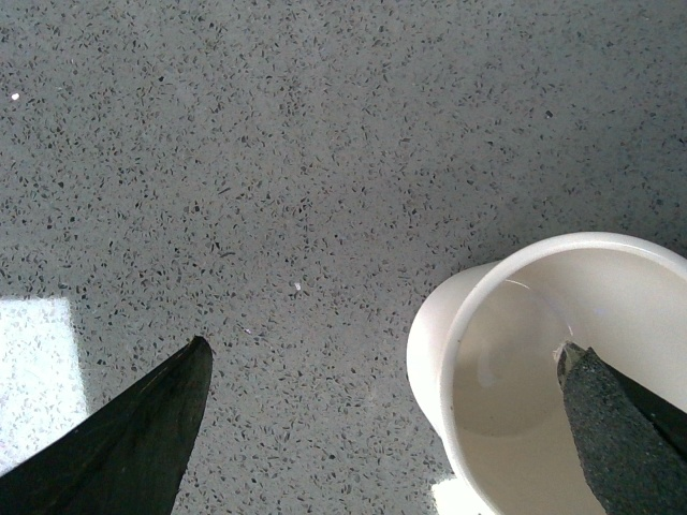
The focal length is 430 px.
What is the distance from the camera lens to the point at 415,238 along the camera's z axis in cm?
20.6

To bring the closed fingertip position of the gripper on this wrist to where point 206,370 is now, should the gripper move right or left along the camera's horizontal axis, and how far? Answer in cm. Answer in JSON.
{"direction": "left", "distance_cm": 4.0}

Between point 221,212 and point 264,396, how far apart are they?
89 millimetres

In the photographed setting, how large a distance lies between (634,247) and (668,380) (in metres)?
0.071

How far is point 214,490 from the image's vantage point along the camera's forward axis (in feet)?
0.642

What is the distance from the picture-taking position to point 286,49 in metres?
0.215

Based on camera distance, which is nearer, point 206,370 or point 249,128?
point 206,370

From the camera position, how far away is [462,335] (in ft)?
0.384

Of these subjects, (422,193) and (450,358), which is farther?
(422,193)

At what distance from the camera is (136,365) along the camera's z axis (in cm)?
19.9

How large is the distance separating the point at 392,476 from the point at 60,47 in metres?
0.268

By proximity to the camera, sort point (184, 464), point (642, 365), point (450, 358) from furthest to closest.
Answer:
point (642, 365), point (450, 358), point (184, 464)

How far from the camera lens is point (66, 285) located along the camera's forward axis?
7.94 inches

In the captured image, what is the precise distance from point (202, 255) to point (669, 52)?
0.256 m

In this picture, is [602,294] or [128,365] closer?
[602,294]

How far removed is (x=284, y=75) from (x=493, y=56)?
0.106m

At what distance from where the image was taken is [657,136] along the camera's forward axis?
21.3cm

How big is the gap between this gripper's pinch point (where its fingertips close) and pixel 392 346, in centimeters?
10.3

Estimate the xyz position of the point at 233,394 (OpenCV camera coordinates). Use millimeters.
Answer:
(-51, 61, 199)

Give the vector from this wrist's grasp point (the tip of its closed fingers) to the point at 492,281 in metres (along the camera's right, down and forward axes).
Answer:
(0.032, -0.017, 0.016)

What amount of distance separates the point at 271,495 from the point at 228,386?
54mm

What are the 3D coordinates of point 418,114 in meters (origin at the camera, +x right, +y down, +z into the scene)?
(0.037, -0.074, 0.212)

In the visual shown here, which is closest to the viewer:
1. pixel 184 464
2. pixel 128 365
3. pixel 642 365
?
pixel 184 464

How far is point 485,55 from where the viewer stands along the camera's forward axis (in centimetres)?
21.6

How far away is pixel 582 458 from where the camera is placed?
9.2 cm

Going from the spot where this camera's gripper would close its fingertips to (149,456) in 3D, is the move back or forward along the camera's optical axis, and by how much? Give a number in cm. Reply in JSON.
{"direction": "back", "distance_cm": 2.7}

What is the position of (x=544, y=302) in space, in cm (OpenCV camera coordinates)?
(9.6, 1.8, 20.2)
